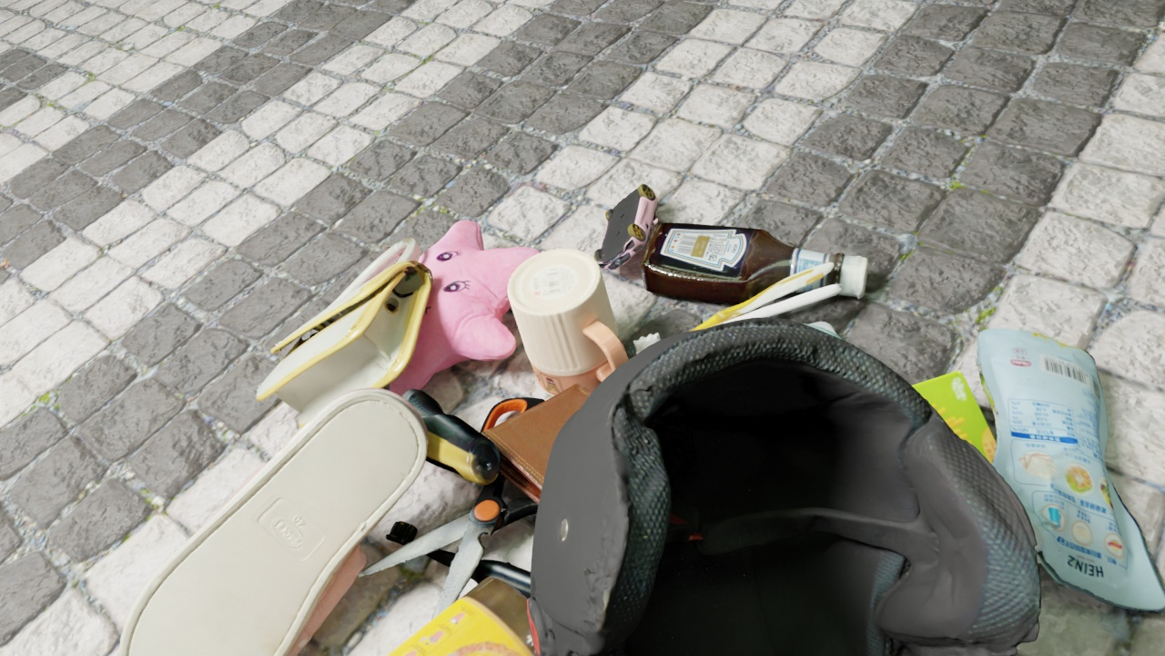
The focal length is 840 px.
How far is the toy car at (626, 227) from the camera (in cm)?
81.9
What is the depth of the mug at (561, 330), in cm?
69.8
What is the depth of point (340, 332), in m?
0.724
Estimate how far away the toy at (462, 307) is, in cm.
78.3
